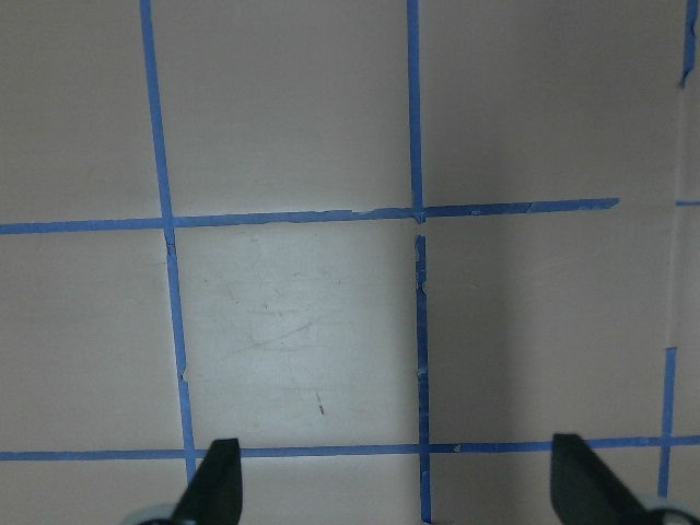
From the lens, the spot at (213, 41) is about 18.2 inches away.
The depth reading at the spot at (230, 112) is 18.6 inches.
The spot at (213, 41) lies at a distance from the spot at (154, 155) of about 4.7 inches.
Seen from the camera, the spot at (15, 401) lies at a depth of 20.7 inches.
